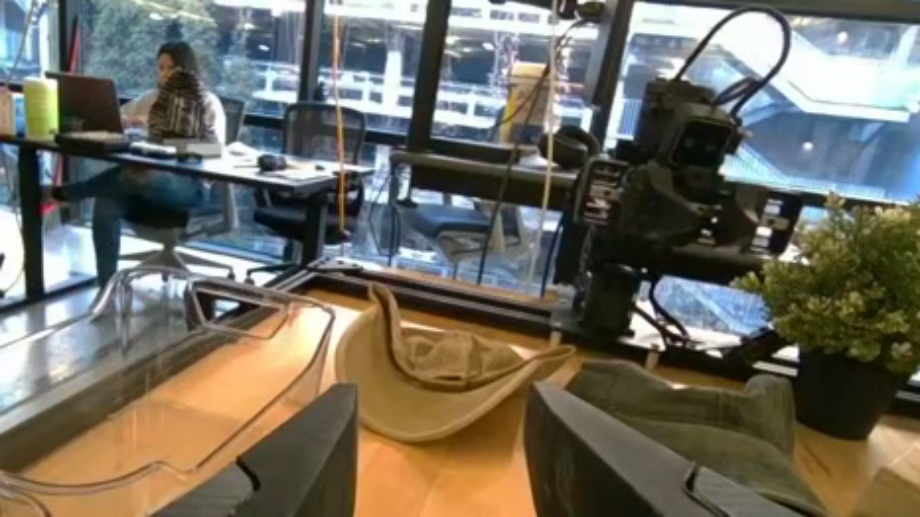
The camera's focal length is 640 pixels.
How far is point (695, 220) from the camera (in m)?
0.54
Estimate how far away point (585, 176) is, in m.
0.57
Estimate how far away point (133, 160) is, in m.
2.13
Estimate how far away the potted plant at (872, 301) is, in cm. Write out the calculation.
Physical size ≈ 14.2 cm
Opposite edges: (820, 224), (917, 367)
Size in pixels = √((917 − 820)² + (367 − 224)²) = 173 px
Distance from the camera = focal length × physical size / size in pixels = 640 × 14.2 / 173 = 52.5 cm
